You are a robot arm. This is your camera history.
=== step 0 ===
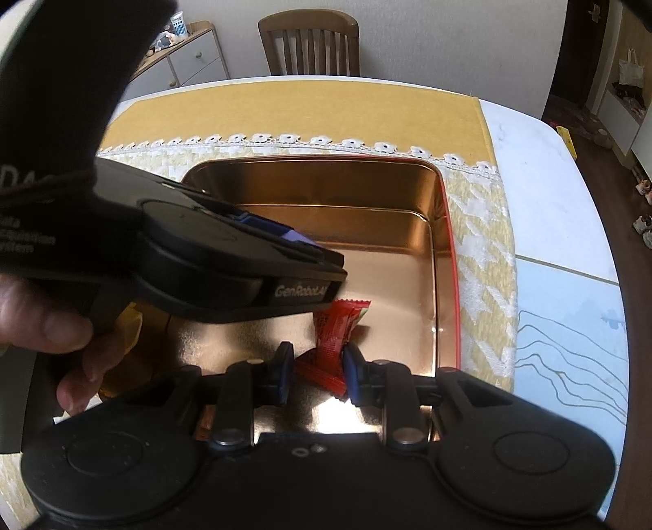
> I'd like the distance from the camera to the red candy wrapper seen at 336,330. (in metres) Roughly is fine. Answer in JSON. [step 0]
{"estimate_m": 0.14}
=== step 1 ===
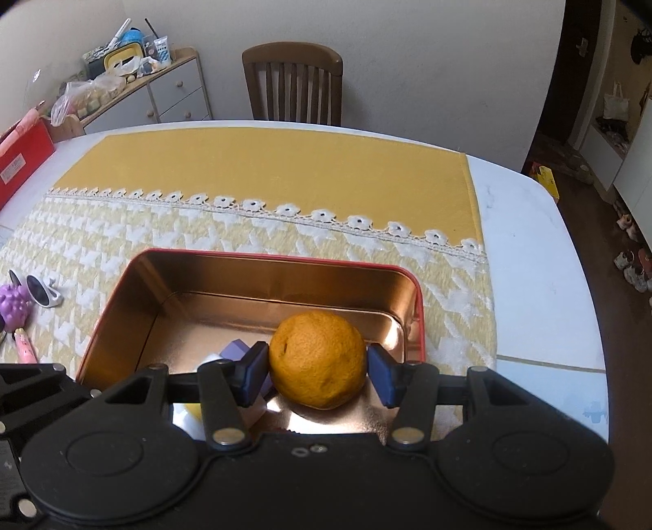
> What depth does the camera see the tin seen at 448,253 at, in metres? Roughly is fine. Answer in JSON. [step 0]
{"estimate_m": 0.15}
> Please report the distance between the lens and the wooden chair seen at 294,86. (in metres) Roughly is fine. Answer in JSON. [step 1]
{"estimate_m": 0.91}
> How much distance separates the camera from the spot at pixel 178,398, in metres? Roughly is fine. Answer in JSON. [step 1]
{"estimate_m": 0.09}
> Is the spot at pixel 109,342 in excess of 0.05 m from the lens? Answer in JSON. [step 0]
{"estimate": true}
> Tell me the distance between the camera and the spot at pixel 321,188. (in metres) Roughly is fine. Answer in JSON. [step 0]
{"estimate_m": 0.22}
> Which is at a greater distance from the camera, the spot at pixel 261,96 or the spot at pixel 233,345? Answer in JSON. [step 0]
{"estimate": "spot at pixel 261,96"}
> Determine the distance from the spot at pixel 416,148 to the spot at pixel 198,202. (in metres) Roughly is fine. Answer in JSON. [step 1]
{"estimate_m": 0.28}
